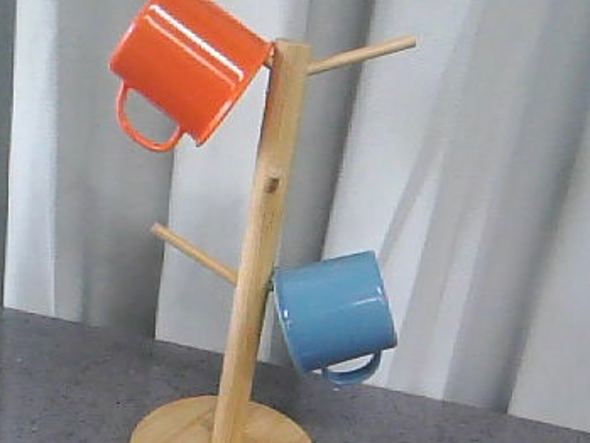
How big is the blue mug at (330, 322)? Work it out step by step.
Actual size ≈ 6.7 cm
Endpoints: (284, 334), (389, 309)
Size in the image = √((389 − 284)² + (334 − 309)²) = 108 px
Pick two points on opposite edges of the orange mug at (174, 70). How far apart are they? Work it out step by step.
Actual size ≈ 6.7 cm
Endpoints: (126, 35), (228, 110)
Size in the image = √((228 − 126)² + (110 − 35)²) = 127 px
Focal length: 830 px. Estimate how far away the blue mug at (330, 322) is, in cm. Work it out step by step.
Distance from the camera = focal length × actual size / size in the image = 830 × 6.7 / 108 = 51.5 cm
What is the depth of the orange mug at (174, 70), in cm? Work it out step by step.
Distance from the camera = focal length × actual size / size in the image = 830 × 6.7 / 127 = 43.8 cm
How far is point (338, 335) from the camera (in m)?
0.513
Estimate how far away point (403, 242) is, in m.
0.648
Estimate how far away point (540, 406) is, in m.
0.699
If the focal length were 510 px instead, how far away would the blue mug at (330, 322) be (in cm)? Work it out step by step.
Distance from the camera = focal length × actual size / size in the image = 510 × 6.7 / 108 = 31.6 cm
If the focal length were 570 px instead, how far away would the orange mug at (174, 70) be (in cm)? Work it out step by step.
Distance from the camera = focal length × actual size / size in the image = 570 × 6.7 / 127 = 30.1 cm
